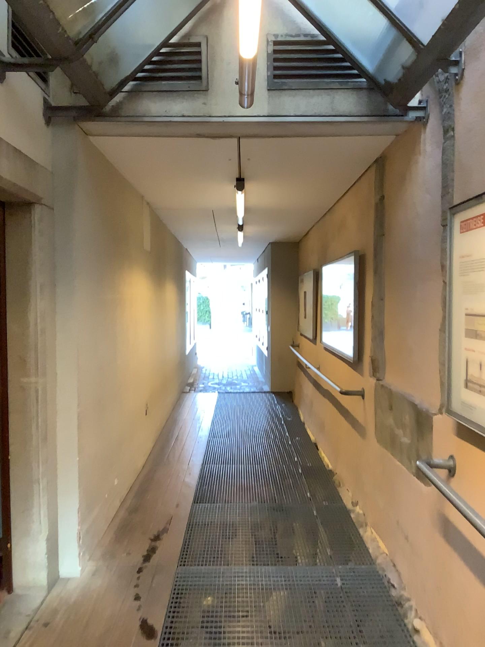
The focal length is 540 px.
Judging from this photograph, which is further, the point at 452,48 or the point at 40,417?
the point at 40,417

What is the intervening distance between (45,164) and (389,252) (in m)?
2.24

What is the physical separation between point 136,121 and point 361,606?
2.88 meters

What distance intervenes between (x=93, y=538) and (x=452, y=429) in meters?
2.29

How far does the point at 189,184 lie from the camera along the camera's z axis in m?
4.54

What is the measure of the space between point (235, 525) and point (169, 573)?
2.48 ft

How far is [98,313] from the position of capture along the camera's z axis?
3.57m

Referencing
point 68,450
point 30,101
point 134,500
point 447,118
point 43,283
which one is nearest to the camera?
point 447,118

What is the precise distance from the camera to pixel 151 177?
428cm

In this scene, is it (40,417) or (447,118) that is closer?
(447,118)

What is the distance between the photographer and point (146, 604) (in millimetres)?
2832

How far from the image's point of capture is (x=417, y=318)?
301 cm

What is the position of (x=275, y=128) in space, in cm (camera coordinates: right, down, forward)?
(18, -108, 304)

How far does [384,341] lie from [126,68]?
2369 mm

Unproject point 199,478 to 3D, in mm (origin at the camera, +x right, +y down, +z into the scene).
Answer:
(-391, 1389, 4812)

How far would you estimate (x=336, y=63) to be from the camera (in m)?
3.00

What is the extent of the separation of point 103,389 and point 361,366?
6.50ft

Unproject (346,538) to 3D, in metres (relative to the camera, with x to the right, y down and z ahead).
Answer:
(0.69, 1.46, 3.64)

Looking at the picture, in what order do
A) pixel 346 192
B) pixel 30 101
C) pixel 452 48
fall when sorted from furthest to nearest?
pixel 346 192 → pixel 30 101 → pixel 452 48

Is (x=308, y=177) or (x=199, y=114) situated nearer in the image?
(x=199, y=114)

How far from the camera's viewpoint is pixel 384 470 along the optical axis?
357 cm

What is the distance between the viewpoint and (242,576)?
3121 mm

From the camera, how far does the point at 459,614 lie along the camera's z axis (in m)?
2.16
